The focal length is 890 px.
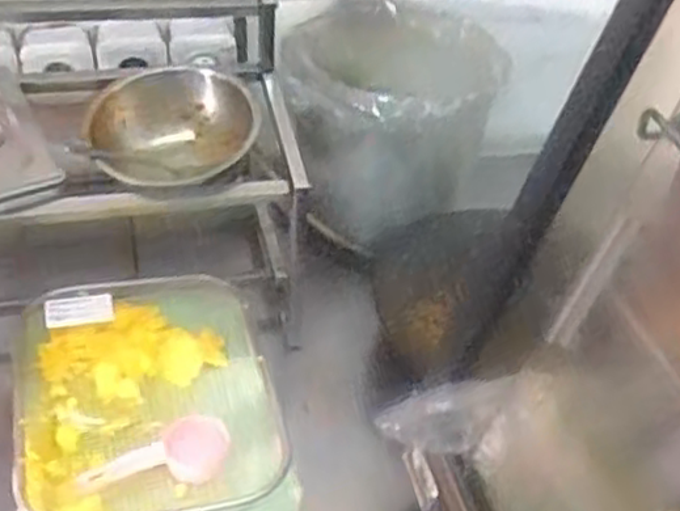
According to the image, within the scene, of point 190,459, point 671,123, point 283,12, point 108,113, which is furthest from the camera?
point 283,12

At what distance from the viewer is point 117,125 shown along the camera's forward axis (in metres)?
0.96

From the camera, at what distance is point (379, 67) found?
1193 millimetres

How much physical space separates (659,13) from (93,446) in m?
0.57

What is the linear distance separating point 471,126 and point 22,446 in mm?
597

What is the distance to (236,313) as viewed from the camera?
1.02m

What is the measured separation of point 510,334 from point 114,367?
39.5 centimetres

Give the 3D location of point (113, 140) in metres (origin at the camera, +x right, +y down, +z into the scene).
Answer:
(-0.237, -0.120, 0.942)

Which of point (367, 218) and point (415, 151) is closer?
point (415, 151)

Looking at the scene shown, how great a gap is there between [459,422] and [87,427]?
13.04 inches

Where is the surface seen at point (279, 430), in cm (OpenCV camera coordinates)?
(-5.2, 15.1, 77.7)

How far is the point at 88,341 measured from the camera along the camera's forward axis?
886mm

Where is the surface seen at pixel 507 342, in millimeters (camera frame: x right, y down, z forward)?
(136, 70, 720)

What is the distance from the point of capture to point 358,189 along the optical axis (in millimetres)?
1156

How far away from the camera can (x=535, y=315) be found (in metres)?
0.70

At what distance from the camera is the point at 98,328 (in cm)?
88.7

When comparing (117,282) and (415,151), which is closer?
(117,282)

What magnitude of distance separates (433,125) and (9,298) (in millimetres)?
490

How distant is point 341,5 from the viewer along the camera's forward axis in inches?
45.13

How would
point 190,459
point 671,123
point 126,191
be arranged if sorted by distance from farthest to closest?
point 126,191, point 190,459, point 671,123

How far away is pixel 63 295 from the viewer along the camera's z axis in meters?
0.91

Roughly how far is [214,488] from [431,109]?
1.567 feet

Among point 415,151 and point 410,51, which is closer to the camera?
point 415,151
